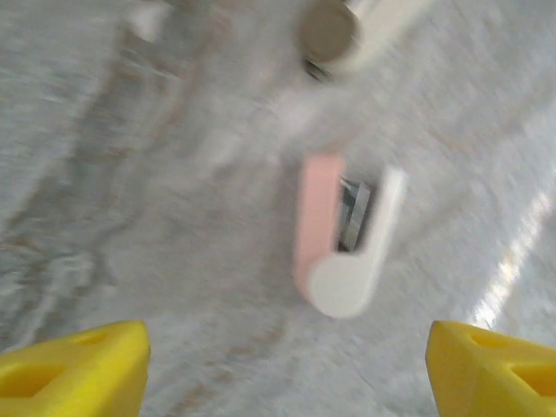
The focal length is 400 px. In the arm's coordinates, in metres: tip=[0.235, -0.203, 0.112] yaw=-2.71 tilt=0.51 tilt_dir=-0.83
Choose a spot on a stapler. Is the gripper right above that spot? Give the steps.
Stapler: pixel (345, 226)
Going straight down, the gripper lands at: (318, 285)
Gap right in the image ≈ 0.011 m
Gap up in the image ≈ 0.025 m
Image right, in the arm's axes = (cos(yaw), sin(yaw)) = (cos(-2.71), sin(-2.71)) = (-0.908, -0.418)
Image up, in the arm's axes = (-sin(yaw), cos(yaw)) = (0.418, -0.908)
Move = gap right * image right + gap up * image up = 0.011 * (-0.908, -0.418) + 0.025 * (0.418, -0.908) = (0.000, -0.027) m
Goal = tip + move = (0.235, -0.203) + (0.000, -0.027) = (0.235, -0.230) m
Distance to move = sqrt(0.000^2 + (-0.027)^2) = 0.027 m
Lined up (within 0.02 m)? 0.027 >= 0.02, so no
